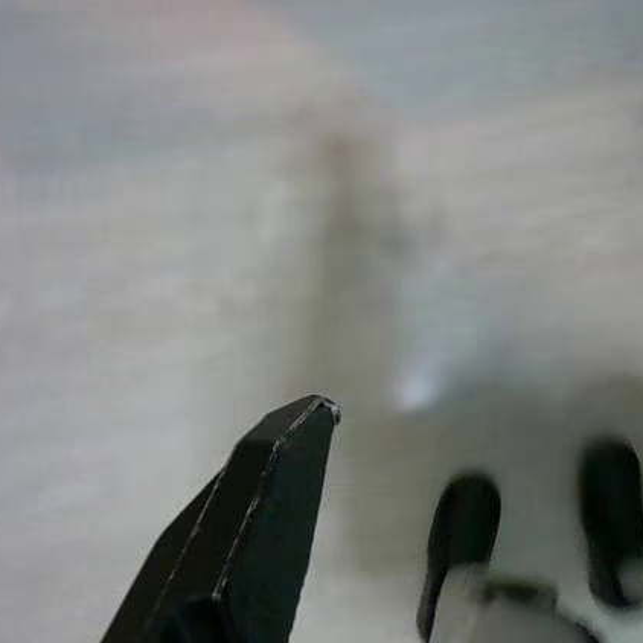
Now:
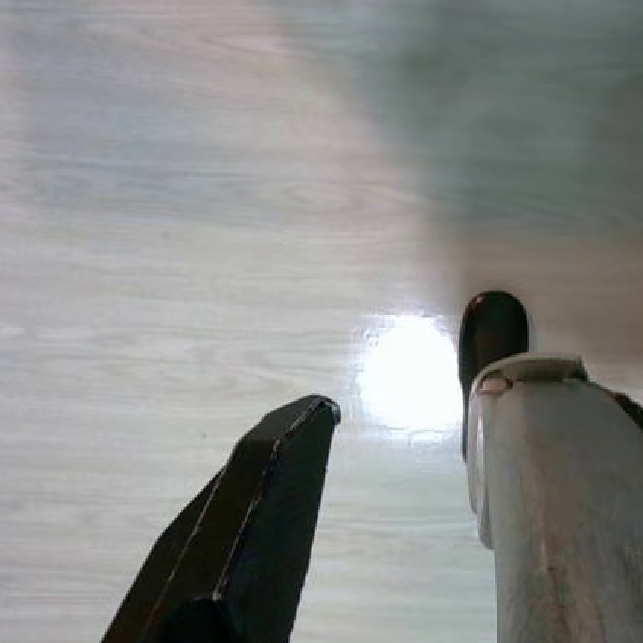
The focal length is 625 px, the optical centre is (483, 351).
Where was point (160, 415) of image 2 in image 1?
[166, 322]
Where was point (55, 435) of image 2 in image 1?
[68, 365]
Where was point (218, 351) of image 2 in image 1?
[210, 249]
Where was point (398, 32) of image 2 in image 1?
out of view
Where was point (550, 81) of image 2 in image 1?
out of view
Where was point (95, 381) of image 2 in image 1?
[99, 303]
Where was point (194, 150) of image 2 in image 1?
[157, 72]
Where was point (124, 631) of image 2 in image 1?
on the gripper
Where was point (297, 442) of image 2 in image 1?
on the gripper
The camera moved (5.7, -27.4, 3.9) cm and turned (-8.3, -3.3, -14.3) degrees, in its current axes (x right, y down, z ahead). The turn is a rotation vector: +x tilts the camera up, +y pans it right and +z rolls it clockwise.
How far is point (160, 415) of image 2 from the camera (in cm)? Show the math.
Same point in image 1: (166, 322)
Lens distortion: small
Without the rotation = (166, 322) rotated by (8.3, 3.3, 14.3) degrees = (230, 159)
Disparity in y = 159 - 415 = -256 px
Pixels from centre = 159 - 351 = -192 px
Depth = (focal length × move down - pixels from centre × move ahead) / disparity = (625 × (-27.4) - (-192) × 3.9) / (-256) = (-17125 - (-748.8)) / (-256) = -16376.2 / (-256) = 64.0 cm
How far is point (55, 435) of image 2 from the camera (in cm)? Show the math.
Same point in image 1: (68, 365)
Lens distortion: small
Without the rotation = (68, 365) rotated by (8.3, 3.3, 14.3) degrees = (131, 179)
Disparity in y = 179 - 435 = -256 px
Pixels from centre = 179 - 351 = -172 px
Depth = (focal length × move down - pixels from centre × move ahead) / disparity = (625 × (-27.4) - (-172) × 3.9) / (-256) = (-17125 - (-670.8)) / (-256) = -16454.2 / (-256) = 64.3 cm
